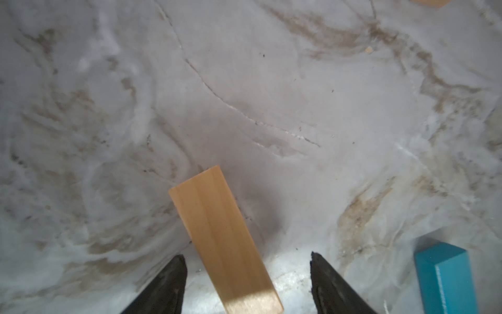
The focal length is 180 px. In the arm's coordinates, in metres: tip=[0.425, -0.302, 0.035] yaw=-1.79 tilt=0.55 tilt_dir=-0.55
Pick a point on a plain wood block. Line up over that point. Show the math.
Plain wood block: at (217, 231)
Where the gripper would land: (248, 263)
Gap right in the picture ≈ -0.017 m
Gap up in the picture ≈ 0.018 m
Picture right, in the arm's axes = (cos(yaw), sin(yaw)) = (cos(-1.79), sin(-1.79)) = (-0.217, -0.976)
Picture up, in the arm's axes = (-sin(yaw), cos(yaw)) = (0.976, -0.217)
Move = gap right × picture right + gap up × picture up = -0.017 × (-0.217, -0.976) + 0.018 × (0.976, -0.217) = (0.021, 0.013) m
Goal = tip + move = (0.425, -0.302) + (0.021, 0.013) = (0.446, -0.289) m
Length of the move = √(0.021² + 0.013²) = 0.025 m
Already lined up (within 0.02 m)? 0.025 ≥ 0.02, so no
